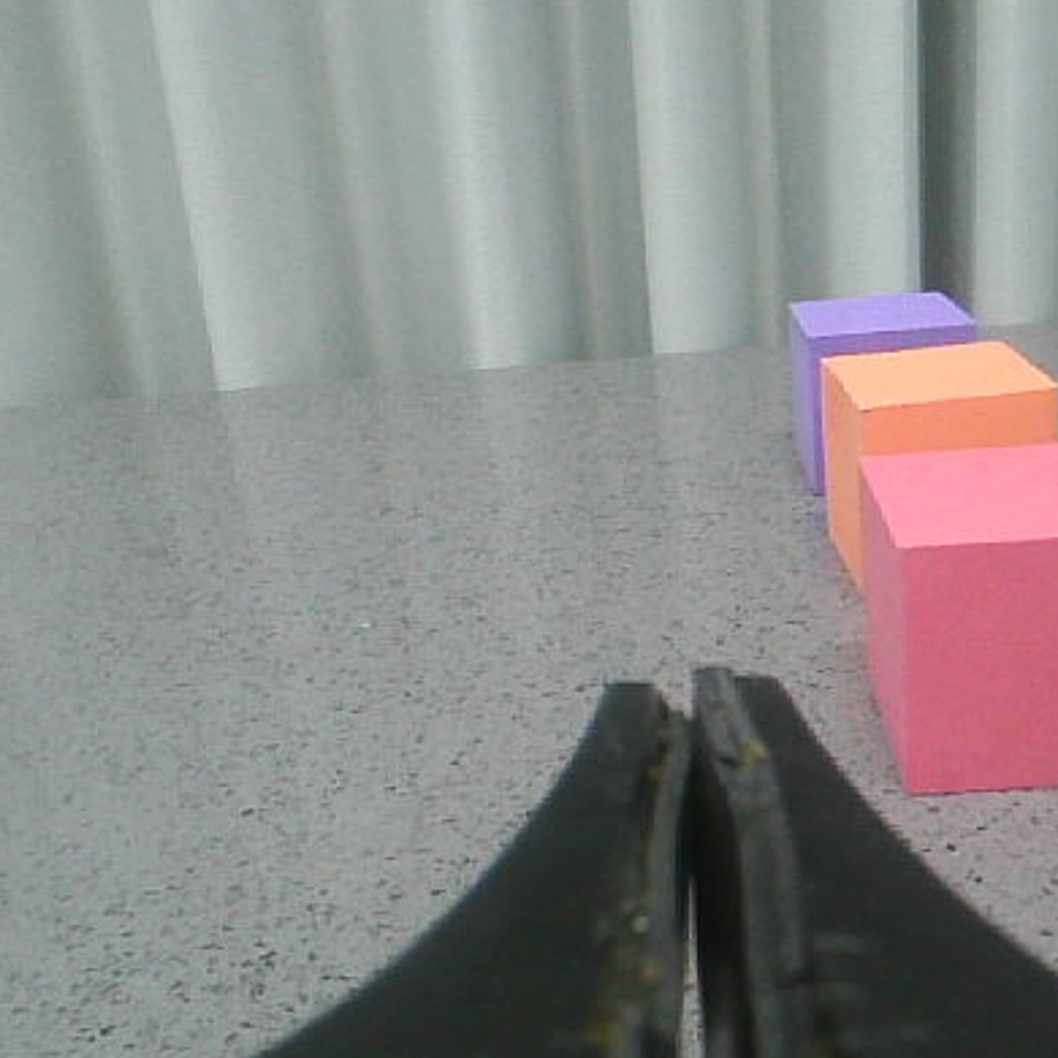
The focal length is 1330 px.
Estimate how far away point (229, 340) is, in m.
0.71
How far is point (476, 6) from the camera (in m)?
0.67
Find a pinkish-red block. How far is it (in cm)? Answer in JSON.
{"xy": [1024, 565], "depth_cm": 28.2}
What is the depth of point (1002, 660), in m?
0.29
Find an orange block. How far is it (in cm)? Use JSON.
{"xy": [934, 397], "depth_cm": 38.1}
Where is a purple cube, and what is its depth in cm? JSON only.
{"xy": [904, 321], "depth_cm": 48.0}
